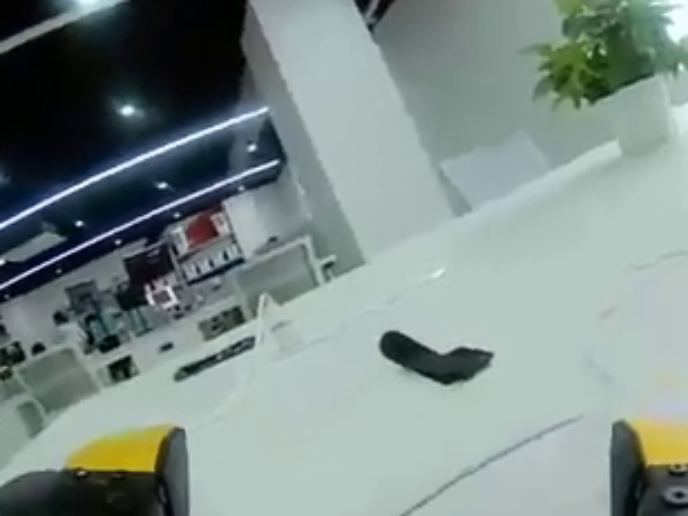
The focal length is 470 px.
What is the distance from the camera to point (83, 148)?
13.046 ft

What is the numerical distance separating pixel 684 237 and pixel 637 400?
0.608ft

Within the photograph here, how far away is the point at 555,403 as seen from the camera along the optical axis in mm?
183

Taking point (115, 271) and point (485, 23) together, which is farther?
point (115, 271)

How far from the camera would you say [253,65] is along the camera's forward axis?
3045 millimetres

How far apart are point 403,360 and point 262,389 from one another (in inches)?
7.20

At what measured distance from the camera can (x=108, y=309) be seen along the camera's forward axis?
477.3 cm

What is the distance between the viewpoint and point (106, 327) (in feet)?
15.457

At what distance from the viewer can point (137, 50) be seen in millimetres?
3046

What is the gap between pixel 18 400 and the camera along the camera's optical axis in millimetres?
1925

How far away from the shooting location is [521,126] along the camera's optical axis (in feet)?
9.154

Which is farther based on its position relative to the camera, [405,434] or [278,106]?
[278,106]

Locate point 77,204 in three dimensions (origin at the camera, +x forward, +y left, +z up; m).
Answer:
(4.726, 3.032, 0.528)

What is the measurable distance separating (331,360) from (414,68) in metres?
3.538

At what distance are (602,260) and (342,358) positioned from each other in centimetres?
23.7

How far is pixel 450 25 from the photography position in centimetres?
296.7

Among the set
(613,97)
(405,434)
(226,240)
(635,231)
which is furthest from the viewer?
(226,240)

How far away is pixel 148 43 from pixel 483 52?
2.399 metres

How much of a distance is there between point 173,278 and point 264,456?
4876mm

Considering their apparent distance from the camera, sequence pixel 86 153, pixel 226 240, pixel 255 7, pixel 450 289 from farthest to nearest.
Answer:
pixel 226 240 > pixel 86 153 > pixel 255 7 > pixel 450 289

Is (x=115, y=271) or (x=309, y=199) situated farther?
(x=115, y=271)

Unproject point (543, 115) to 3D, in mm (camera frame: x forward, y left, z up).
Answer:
(2576, -1199, 849)

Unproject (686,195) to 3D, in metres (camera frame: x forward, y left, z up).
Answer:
(0.354, -0.317, 0.051)
